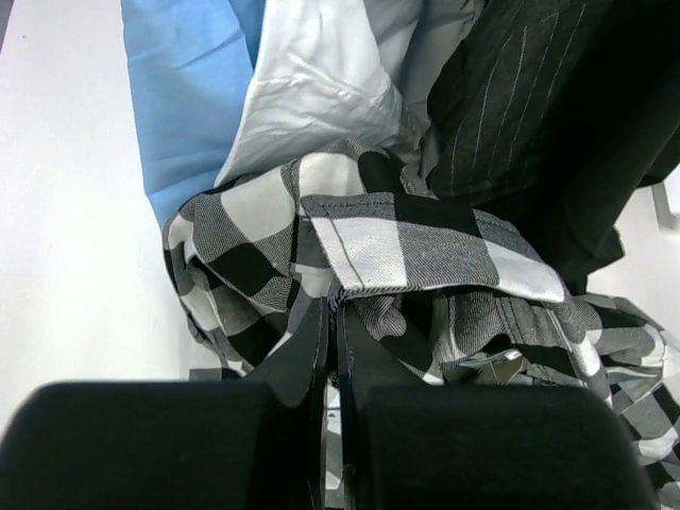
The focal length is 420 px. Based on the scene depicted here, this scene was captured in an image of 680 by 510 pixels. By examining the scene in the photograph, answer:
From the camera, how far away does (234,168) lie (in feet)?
0.68

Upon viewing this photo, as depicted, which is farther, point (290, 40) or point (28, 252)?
point (28, 252)

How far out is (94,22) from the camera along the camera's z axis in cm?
52.0

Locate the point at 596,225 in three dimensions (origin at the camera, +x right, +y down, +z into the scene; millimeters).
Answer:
(123, -16, 198)

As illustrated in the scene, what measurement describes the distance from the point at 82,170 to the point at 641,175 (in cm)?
51.1

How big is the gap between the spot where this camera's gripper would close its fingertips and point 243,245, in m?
0.07

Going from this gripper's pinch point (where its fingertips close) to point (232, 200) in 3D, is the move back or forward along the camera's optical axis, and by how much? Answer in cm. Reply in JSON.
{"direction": "forward", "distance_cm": 4.7}

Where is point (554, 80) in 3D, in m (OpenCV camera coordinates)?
(0.094, -0.079, 0.182)

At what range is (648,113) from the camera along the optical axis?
0.16 meters

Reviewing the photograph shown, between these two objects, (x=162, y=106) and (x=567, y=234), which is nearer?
(x=162, y=106)

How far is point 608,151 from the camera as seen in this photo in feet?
0.58

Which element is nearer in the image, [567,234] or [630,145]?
[630,145]

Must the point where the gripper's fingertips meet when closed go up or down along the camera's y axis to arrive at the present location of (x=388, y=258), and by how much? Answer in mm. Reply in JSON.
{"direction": "up", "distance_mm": 19}

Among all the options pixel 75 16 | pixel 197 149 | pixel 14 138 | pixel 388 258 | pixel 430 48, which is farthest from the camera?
pixel 75 16

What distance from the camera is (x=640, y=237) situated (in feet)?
1.60

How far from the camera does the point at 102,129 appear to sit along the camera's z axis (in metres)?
0.48

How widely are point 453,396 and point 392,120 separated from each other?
23.7 cm

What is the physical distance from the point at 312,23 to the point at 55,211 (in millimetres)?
418

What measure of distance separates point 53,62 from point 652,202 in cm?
75.2

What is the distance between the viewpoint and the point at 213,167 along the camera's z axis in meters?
0.22

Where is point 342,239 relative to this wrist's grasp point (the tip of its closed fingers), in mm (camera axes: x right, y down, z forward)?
(2, -26, -8)

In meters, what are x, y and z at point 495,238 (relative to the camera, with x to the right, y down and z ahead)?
(0.065, -0.008, 0.173)

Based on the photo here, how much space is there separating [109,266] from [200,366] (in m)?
0.14

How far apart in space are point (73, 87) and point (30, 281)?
0.782 feet

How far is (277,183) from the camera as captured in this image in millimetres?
186

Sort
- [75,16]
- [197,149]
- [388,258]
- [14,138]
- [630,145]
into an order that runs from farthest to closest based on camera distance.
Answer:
[75,16], [14,138], [197,149], [630,145], [388,258]

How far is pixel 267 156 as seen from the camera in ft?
0.68
